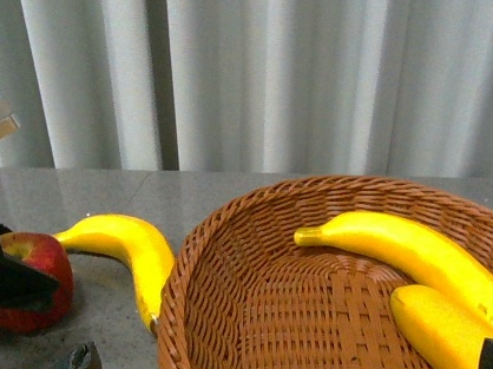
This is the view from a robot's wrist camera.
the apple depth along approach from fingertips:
21.5 centimetres
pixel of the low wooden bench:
low wooden bench not found
